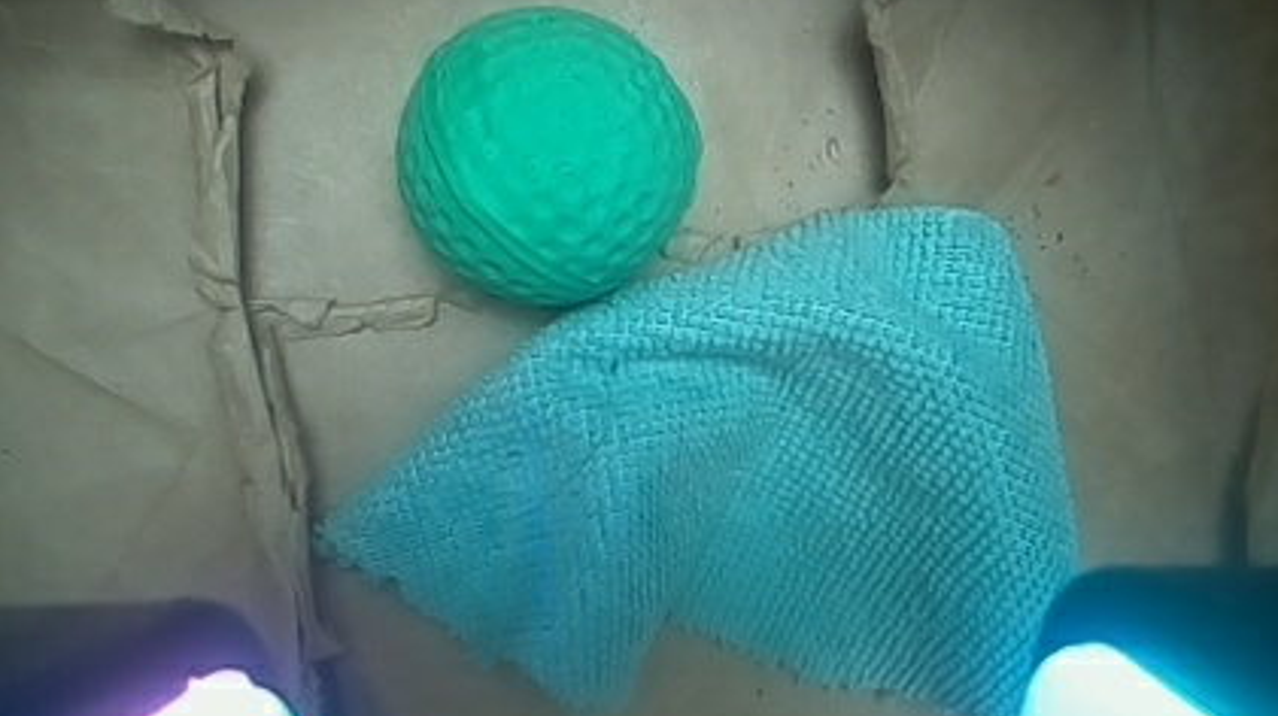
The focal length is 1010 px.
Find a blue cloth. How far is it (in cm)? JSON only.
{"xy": [787, 450], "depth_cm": 16.1}
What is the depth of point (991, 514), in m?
0.149
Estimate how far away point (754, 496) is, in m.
0.164
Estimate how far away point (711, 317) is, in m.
0.147
